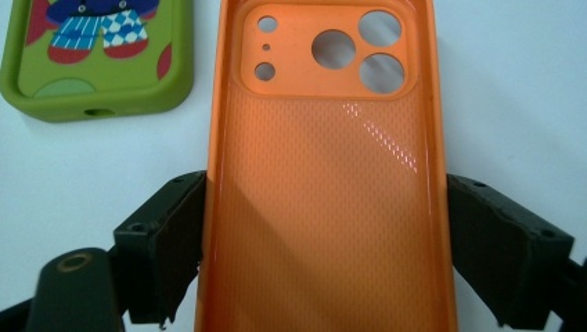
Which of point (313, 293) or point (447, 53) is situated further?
point (447, 53)

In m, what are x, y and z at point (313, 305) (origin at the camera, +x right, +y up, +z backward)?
(0.006, -0.038, -0.082)

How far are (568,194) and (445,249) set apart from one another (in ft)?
0.216

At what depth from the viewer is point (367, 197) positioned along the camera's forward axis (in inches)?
3.51

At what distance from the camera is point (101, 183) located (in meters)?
0.120

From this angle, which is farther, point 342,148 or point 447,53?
point 447,53

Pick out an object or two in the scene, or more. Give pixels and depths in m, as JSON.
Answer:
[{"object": "orange phone case", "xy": [326, 208], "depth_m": 0.089}]

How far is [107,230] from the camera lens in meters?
0.115

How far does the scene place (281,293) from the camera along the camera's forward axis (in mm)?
83

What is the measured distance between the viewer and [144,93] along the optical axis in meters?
0.116

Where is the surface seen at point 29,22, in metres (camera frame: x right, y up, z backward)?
(-0.113, 0.062, -0.129)

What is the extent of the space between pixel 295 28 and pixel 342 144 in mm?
43

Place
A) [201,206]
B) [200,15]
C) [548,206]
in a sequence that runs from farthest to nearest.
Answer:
[200,15], [548,206], [201,206]

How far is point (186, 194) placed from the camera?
0.076 metres

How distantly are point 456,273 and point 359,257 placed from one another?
3.4cm

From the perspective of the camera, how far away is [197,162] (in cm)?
12.0

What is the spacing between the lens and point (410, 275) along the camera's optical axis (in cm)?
8.4

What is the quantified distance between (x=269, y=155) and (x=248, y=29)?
4.4 centimetres
